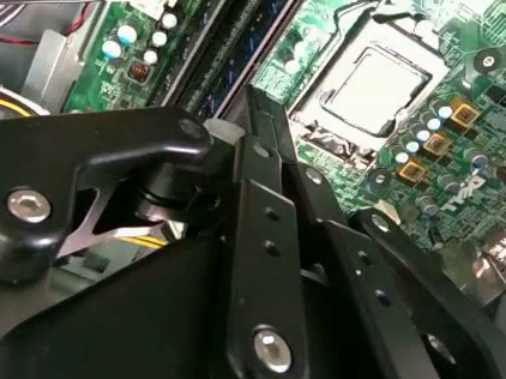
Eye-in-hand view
width (the processor socket): 5.5 cm
the processor socket depth from viewpoint: 21.0 cm
